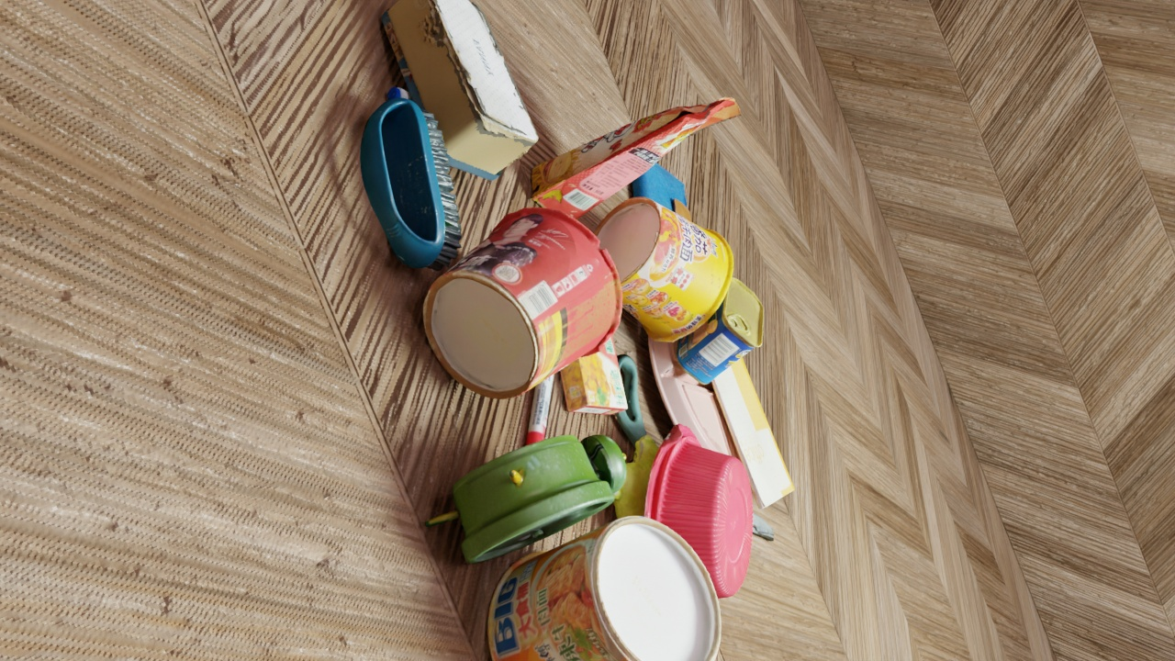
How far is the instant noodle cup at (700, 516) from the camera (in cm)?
83.6
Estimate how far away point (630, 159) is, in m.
0.822
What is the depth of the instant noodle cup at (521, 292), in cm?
67.3
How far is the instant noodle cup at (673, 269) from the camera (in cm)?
92.2
